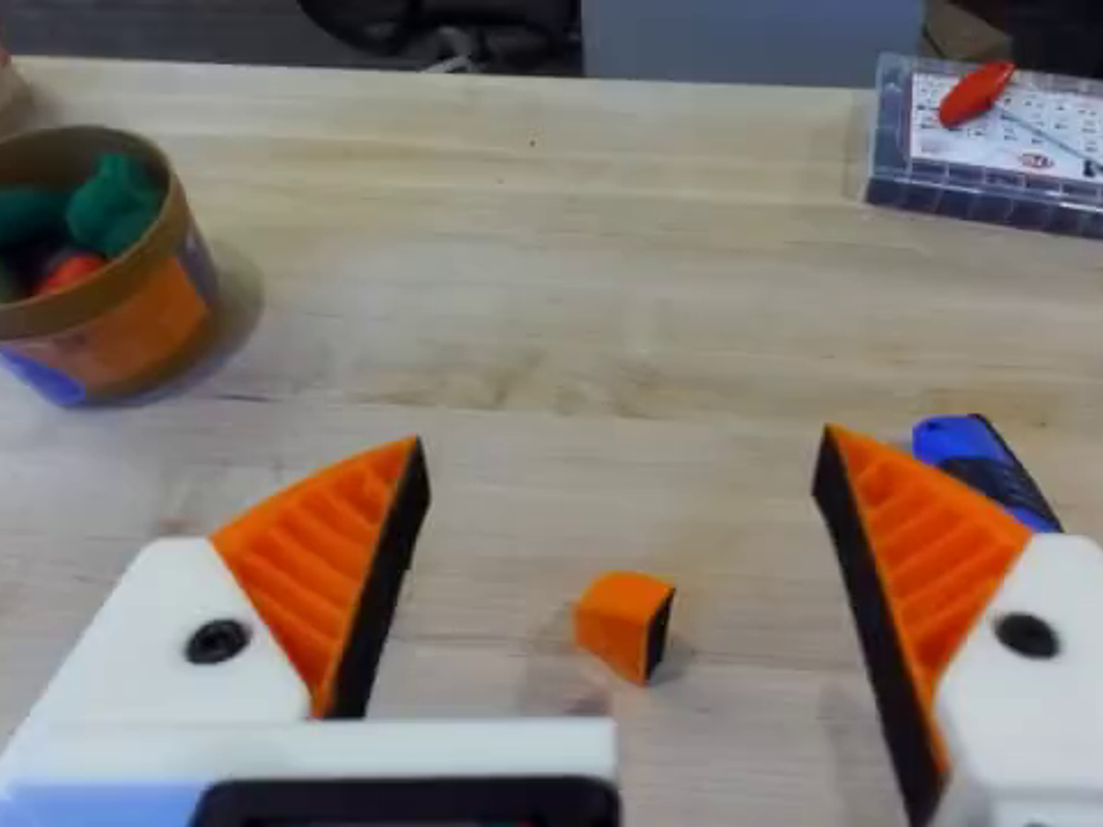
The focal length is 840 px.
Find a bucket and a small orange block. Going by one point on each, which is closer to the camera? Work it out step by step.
Bucket: pixel (97, 341), depth ≈ 43.4 cm
Small orange block: pixel (623, 612), depth ≈ 33.4 cm
Comparison: 33.4 < 43.4
Answer: small orange block
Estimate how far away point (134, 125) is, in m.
0.62
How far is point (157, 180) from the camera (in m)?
0.46
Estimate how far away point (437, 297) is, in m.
0.53
